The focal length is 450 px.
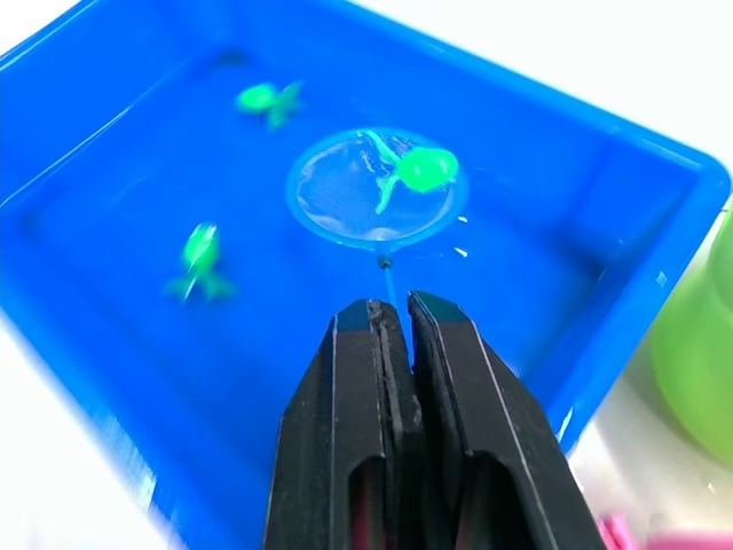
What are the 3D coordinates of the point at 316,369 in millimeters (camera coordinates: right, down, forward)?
(-8, 15, 68)

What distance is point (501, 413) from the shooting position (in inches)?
2.37

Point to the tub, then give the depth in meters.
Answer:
(640, 218), 0.181 meters

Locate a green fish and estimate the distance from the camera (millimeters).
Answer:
(426, 171), 190 millimeters

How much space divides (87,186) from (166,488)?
0.20 metres

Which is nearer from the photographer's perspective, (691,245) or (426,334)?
(426,334)

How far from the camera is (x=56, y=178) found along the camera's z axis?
0.25 m

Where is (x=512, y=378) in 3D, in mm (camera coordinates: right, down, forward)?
(21, 16, 65)

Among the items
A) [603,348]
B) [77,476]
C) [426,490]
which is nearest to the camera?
[426,490]

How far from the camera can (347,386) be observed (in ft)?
0.21

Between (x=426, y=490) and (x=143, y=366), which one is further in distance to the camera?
(x=143, y=366)

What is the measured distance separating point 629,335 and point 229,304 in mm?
158

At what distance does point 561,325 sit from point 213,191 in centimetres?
18.4

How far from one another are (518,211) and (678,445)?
0.12 m

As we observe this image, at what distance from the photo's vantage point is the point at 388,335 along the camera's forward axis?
0.08 metres

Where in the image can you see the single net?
[332, 202]

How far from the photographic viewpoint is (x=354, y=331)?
0.07 m

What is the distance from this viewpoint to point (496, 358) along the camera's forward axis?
0.07 m

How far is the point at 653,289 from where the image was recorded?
14.3cm

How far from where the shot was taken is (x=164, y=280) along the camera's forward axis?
8.42 inches
